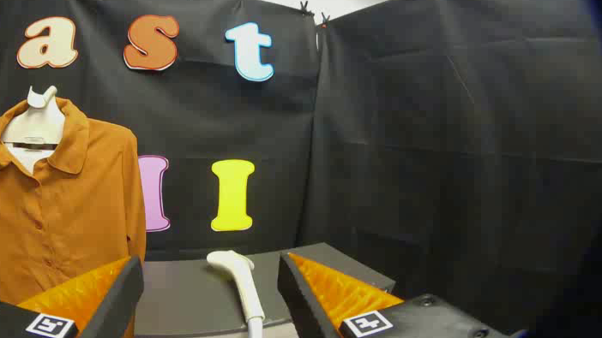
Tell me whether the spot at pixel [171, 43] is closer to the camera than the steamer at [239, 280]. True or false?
false
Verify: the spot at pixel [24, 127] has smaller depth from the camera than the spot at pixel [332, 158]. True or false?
true
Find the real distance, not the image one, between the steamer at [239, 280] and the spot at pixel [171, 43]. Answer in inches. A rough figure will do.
36 inches
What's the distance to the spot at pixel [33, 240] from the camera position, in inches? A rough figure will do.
13 inches
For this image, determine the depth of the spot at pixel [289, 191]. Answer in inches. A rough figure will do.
47 inches
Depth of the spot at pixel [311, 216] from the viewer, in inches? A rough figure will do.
48 inches
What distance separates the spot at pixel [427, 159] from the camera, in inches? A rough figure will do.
35 inches
